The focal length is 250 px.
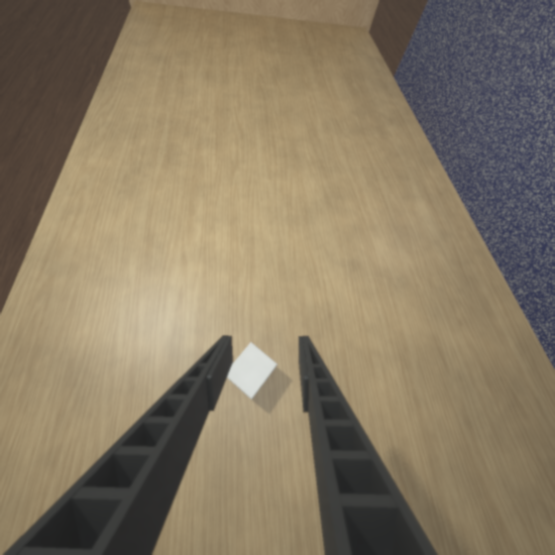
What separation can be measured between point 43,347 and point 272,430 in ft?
0.78

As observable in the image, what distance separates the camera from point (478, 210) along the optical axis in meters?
0.54

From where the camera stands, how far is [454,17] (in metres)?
0.58

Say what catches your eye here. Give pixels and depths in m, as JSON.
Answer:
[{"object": "block", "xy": [251, 370], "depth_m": 0.219}]

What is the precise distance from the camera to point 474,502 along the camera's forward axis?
0.727 feet

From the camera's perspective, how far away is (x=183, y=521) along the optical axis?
0.20m

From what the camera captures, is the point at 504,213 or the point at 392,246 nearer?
the point at 392,246

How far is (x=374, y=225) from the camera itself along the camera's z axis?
1.174 feet

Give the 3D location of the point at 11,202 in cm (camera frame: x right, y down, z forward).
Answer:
(-110.4, -31.1, 101.7)

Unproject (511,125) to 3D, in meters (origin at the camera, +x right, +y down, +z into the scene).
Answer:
(0.446, -0.290, 0.467)

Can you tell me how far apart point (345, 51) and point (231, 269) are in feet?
2.18

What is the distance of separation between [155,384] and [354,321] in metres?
0.22

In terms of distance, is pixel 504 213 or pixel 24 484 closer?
pixel 24 484

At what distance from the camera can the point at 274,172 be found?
38.4 cm

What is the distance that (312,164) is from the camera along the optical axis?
40.4cm

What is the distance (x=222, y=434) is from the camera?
224 millimetres

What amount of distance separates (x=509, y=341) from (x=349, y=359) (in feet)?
0.68
